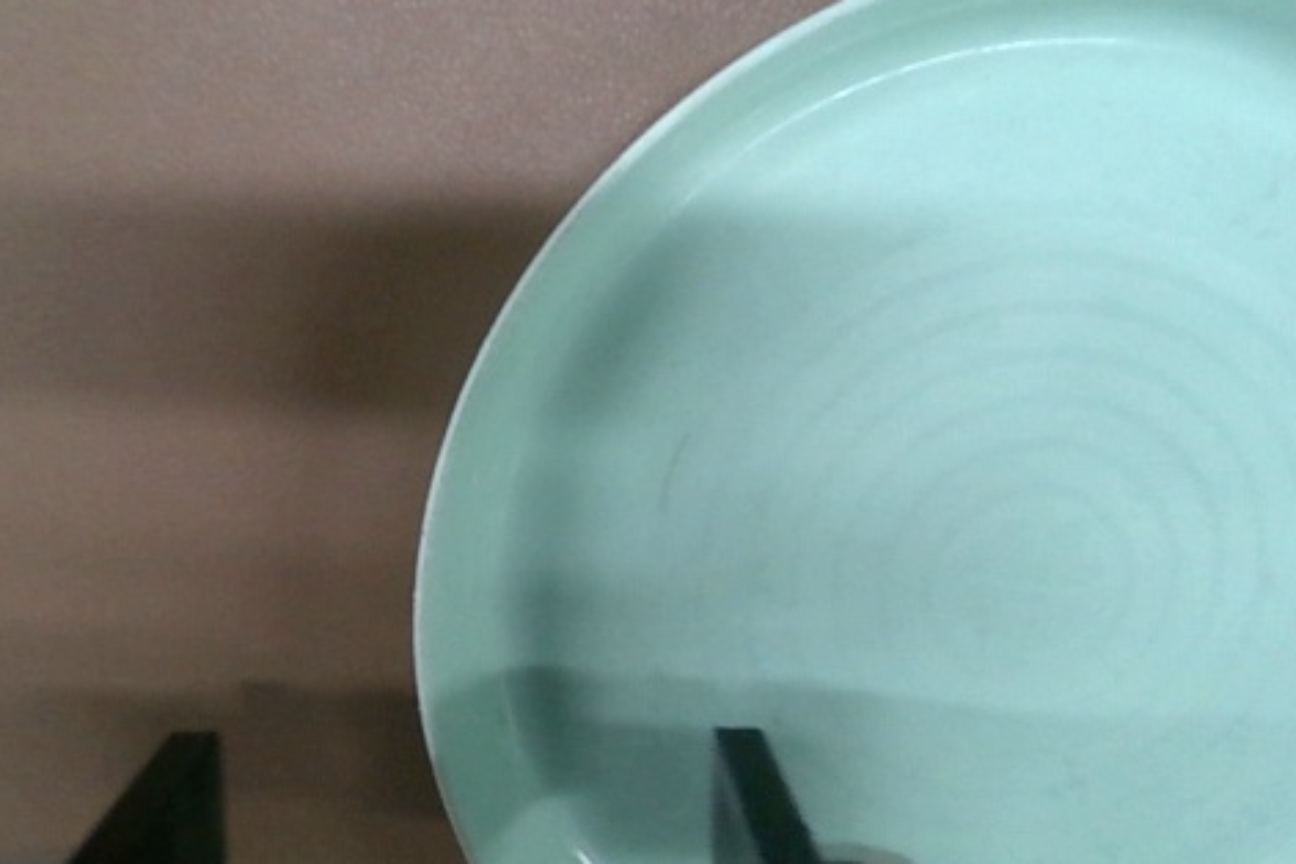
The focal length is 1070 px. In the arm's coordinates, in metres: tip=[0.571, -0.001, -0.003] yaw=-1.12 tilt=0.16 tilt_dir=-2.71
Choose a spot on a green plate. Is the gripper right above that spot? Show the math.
Green plate: at (961, 496)
Going straight down, the gripper lands at: (464, 772)
Error right in the image: about 0.075 m
Error up in the image: about 0.043 m
Image right, in the arm's axes = (cos(yaw), sin(yaw)) = (cos(-1.12), sin(-1.12)) = (0.436, -0.900)
Image up, in the arm's axes = (-sin(yaw), cos(yaw)) = (0.900, 0.436)
Move = error right * image right + error up * image up = 0.075 * (0.436, -0.900) + 0.043 * (0.900, 0.436) = (0.071, -0.049) m
Target = tip + move = (0.571, -0.001) + (0.071, -0.049) = (0.642, -0.050) m
Distance to move = sqrt(0.071^2 + (-0.049)^2) = 0.086 m
Lined up (within 0.02 m)? 0.086 >= 0.02, so no
